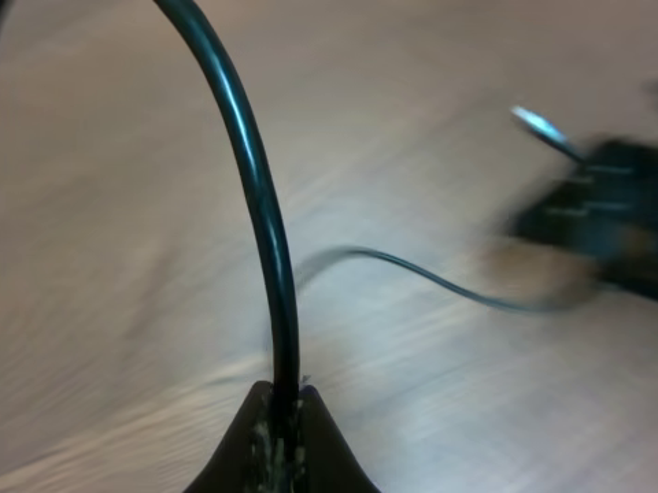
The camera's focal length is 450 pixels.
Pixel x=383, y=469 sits 0.340 meters from the camera.
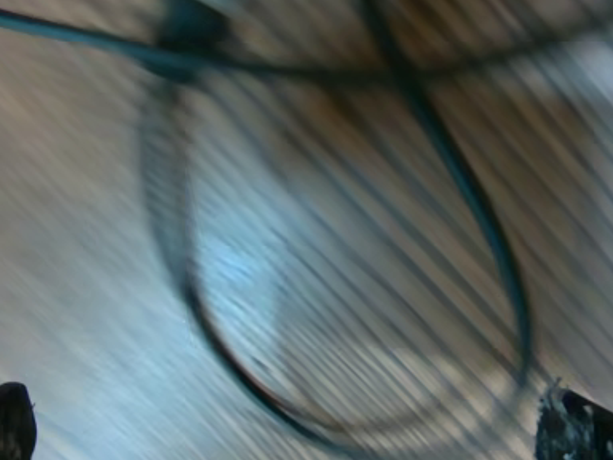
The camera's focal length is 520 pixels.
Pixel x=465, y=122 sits 0.110 meters from the camera.
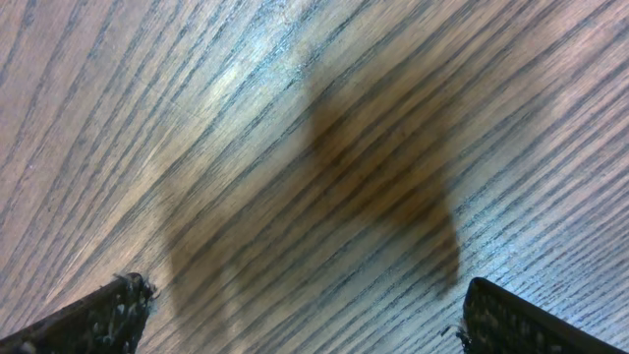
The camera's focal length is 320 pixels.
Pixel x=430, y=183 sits 0.096 meters from the camera.
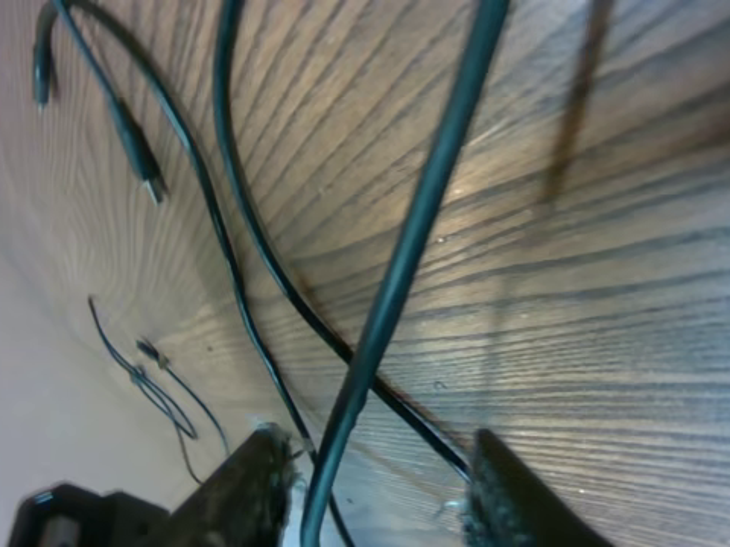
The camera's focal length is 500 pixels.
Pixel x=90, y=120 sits 0.265 meters from the camera.
